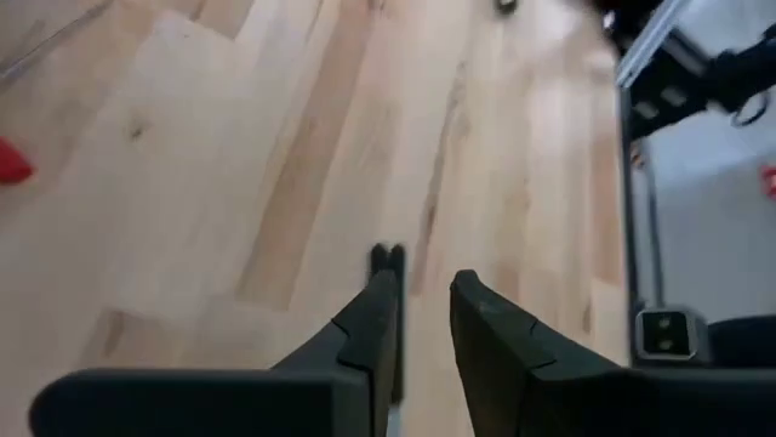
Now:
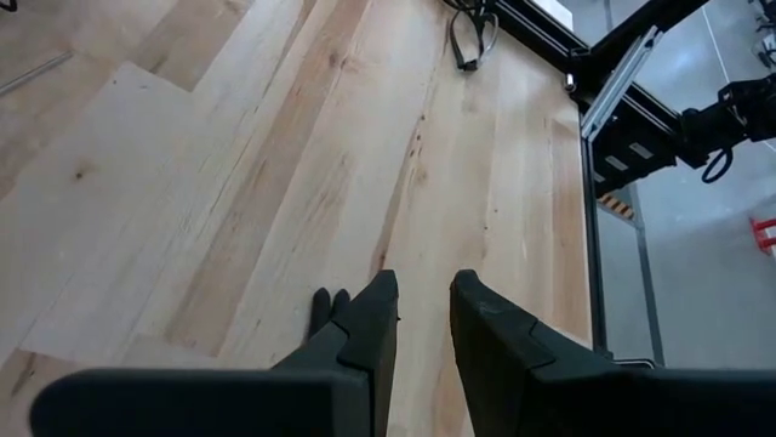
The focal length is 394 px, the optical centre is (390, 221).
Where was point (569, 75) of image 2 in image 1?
[609, 15]
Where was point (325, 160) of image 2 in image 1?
[372, 112]
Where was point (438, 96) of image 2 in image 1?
[477, 41]
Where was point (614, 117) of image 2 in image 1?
[650, 62]
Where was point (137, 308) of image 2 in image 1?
[209, 266]
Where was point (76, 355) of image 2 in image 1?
[160, 311]
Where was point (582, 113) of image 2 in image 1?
[619, 58]
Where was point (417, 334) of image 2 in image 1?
hidden
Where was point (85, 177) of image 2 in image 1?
[144, 134]
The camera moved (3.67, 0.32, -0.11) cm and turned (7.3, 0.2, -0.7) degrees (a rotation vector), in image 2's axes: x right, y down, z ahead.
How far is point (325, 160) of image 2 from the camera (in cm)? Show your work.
Same point in image 1: (372, 112)
Lens distortion: small
Without the rotation = (372, 112) rotated by (-7.3, -0.2, 0.7) degrees = (372, 164)
Shift in x = 372 - 325 = 47 px
Pixels from centre = 372 - 390 = -18 px
Depth = (focal length * move right - pixels from centre * move ahead) / shift = (394 * 3.67 - (-18) * (-0.11)) / 47 = (1445.98 - 1.98) / 47 = 1444 / 47 = 30.7 cm
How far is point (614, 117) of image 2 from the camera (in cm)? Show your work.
Same point in image 1: (650, 62)
Lens distortion: small
Without the rotation = (650, 62) rotated by (-7.3, -0.2, 0.7) degrees = (639, 121)
Shift in x = 639 - 614 = 25 px
Pixels from centre = 639 - 390 = 249 px
Depth = (focal length * move right - pixels from centre * move ahead) / shift = (394 * 3.67 - 249 * (-0.11)) / 25 = (1445.98 - (-27.39)) / 25 = 1473.37 / 25 = 58.9 cm
